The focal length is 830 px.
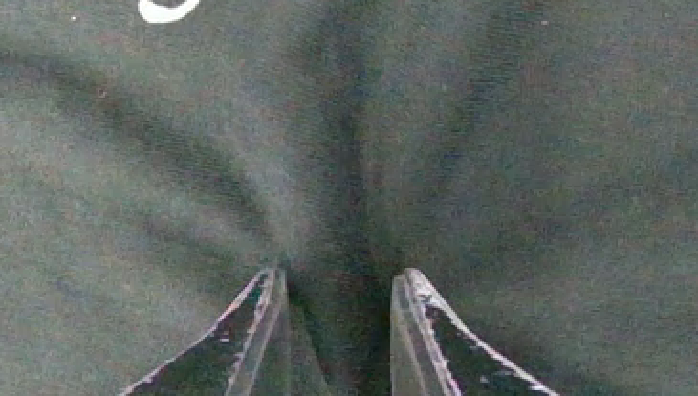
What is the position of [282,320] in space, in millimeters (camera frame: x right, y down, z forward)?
(-11, 20, 136)

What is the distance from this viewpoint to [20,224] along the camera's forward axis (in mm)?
152

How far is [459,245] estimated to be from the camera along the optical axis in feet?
0.489

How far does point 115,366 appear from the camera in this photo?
16.0cm

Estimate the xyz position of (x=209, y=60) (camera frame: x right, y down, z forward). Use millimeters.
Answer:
(-24, -24, 141)

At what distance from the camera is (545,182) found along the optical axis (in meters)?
0.145

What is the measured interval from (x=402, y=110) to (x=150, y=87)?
44mm

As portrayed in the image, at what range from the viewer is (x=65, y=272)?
156 mm

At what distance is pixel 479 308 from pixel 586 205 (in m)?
0.027

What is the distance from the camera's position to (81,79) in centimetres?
14.2

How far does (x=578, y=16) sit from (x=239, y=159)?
0.205ft

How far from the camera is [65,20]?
139mm

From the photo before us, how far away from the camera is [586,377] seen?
156 millimetres

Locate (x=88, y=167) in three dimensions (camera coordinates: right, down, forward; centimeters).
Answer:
(-4.6, -0.5, 14.6)

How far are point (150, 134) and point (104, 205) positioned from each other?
0.016 meters

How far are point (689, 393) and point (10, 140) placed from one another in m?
0.133

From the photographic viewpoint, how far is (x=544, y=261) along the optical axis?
5.88 inches
